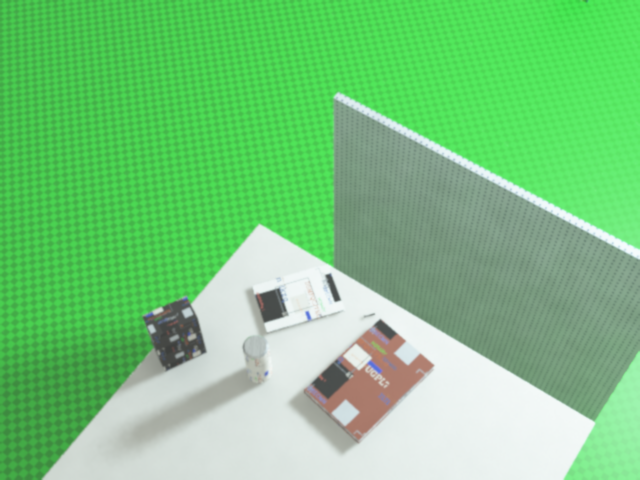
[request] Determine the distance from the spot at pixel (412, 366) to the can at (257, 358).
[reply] About 0.34 meters
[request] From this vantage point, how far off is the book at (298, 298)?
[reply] About 2.17 meters
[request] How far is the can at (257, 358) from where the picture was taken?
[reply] About 1.96 meters
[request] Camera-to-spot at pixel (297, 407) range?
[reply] About 2.05 meters
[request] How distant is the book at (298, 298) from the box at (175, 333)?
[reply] About 0.32 meters
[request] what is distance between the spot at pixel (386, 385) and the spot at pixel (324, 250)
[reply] About 1.23 meters
